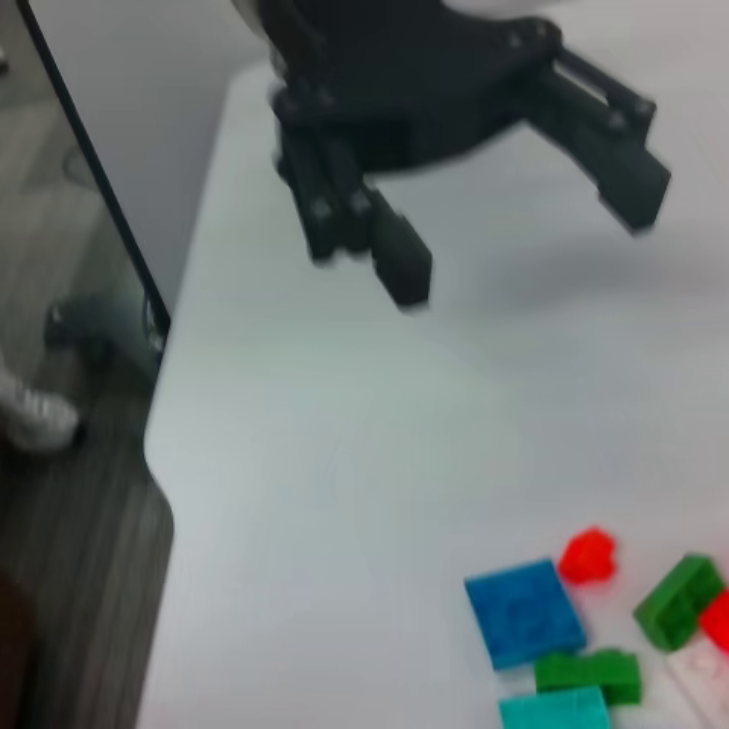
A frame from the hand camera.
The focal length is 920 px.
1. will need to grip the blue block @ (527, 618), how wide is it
3.1 centimeters.
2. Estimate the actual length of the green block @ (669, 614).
3.3 centimeters.
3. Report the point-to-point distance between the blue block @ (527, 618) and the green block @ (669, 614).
4.4 centimeters.
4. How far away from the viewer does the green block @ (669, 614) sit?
29.9 centimeters.
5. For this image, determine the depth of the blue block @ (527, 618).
31.0 centimeters.
